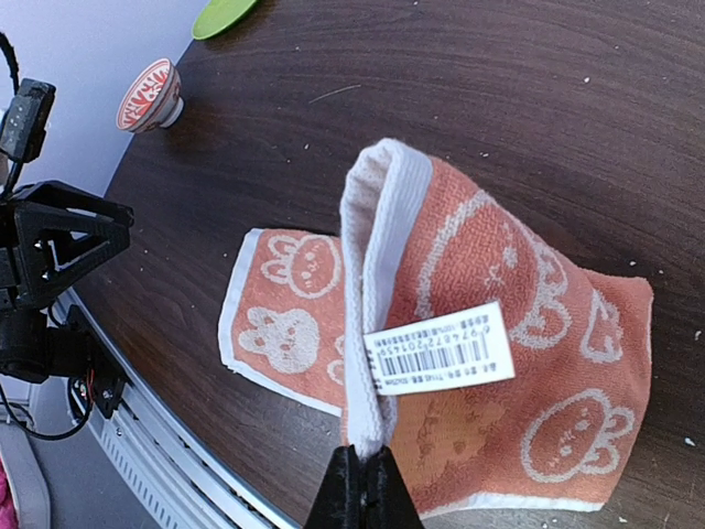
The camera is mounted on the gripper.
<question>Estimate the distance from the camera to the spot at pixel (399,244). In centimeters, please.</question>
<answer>9.3 cm</answer>
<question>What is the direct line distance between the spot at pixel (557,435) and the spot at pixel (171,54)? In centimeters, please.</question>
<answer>72.7 cm</answer>
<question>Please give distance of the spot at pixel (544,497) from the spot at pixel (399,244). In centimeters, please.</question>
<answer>15.4 cm</answer>
